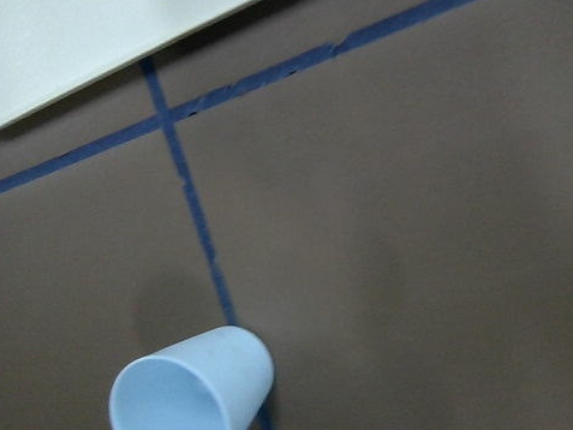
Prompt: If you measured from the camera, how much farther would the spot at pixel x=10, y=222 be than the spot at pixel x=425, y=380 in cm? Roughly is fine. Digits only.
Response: 11

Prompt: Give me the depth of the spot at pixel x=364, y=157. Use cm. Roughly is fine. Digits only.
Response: 33

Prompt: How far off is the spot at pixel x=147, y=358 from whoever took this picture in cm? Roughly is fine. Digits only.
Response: 31

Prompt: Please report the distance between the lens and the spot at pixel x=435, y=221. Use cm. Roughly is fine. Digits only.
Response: 32

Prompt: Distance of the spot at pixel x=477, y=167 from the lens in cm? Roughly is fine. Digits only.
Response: 31

